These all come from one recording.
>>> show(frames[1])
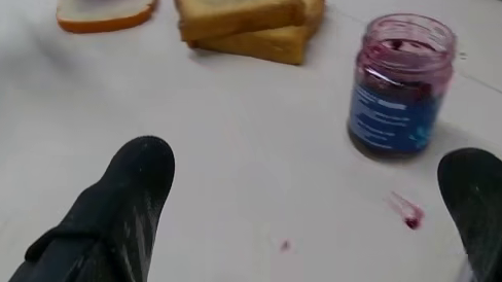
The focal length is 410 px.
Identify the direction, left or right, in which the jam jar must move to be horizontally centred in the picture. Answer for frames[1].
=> left
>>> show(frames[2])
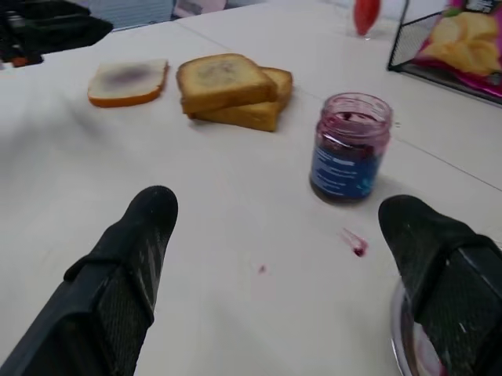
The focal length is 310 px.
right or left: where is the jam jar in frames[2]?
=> right
